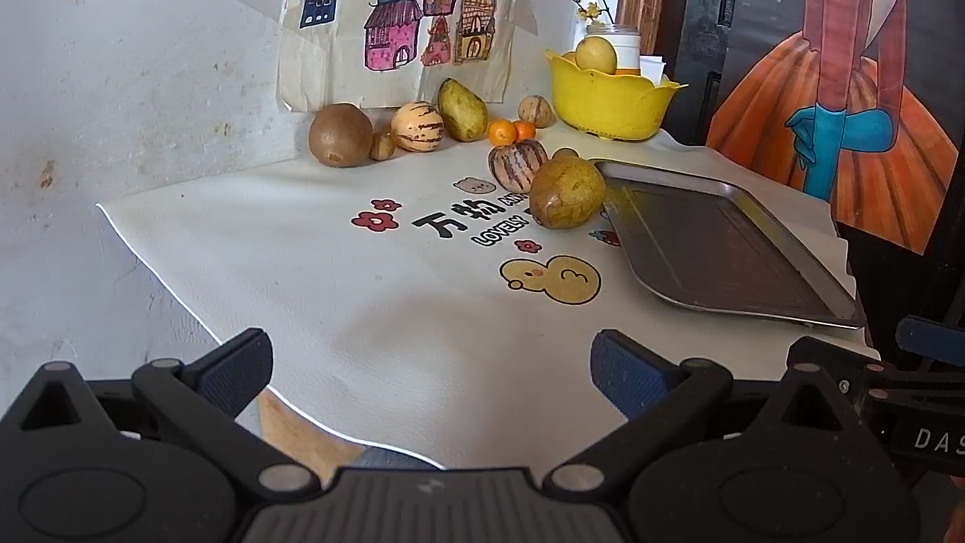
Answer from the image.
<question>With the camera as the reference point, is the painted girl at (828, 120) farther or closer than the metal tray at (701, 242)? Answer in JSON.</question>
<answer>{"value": "farther"}</answer>
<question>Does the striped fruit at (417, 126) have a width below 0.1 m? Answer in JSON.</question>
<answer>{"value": true}</answer>
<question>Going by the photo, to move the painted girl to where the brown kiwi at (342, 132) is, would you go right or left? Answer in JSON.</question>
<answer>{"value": "left"}</answer>
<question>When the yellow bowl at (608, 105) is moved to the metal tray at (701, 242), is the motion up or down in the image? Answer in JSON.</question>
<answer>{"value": "down"}</answer>
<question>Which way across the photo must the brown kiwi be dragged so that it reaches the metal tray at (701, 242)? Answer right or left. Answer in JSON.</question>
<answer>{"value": "right"}</answer>
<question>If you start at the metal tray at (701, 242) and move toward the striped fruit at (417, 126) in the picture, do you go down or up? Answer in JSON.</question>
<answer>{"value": "up"}</answer>
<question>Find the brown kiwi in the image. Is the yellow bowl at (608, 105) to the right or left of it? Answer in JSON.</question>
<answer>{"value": "right"}</answer>
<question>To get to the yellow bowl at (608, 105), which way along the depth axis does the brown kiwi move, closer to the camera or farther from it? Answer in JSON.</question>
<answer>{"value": "farther"}</answer>
